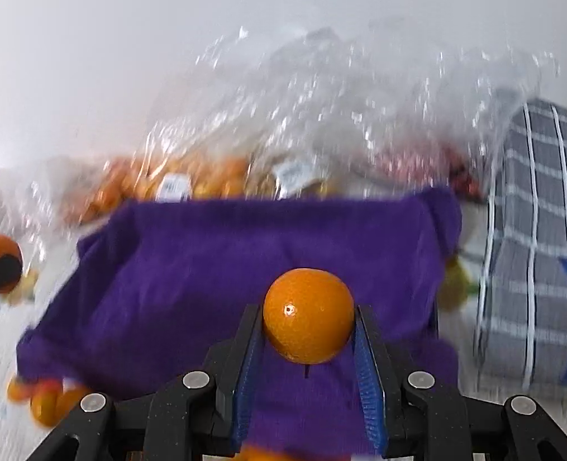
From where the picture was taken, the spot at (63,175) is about 409 mm away.
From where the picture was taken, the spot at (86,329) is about 285 mm away.
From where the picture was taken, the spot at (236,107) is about 412 mm away.
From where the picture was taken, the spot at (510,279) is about 218 mm away.
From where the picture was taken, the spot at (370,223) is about 300 mm away.
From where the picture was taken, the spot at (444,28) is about 355 mm away.
